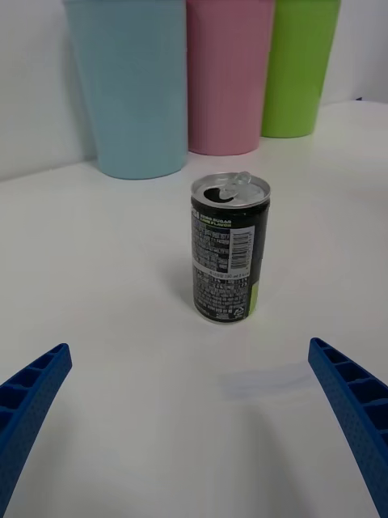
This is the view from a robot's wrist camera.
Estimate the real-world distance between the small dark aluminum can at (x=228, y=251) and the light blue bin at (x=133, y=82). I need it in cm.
32.0 centimeters
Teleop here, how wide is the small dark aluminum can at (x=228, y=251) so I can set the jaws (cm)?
5.0 centimeters
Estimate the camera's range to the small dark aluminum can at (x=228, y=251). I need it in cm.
20.7 centimeters
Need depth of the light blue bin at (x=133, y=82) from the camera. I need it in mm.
410 millimeters
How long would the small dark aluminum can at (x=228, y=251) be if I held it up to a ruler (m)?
0.112 meters
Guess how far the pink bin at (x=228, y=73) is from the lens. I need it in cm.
48.9 centimeters
